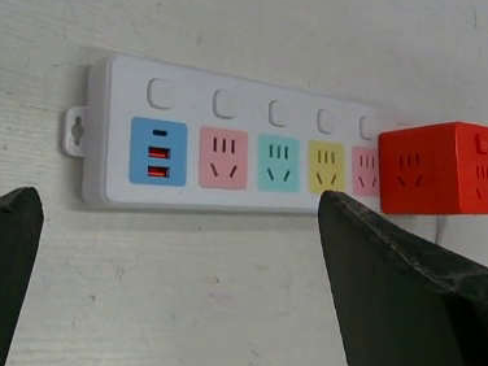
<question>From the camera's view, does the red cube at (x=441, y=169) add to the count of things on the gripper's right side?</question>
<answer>yes</answer>
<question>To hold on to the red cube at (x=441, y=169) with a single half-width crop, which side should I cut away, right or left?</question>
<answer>left</answer>
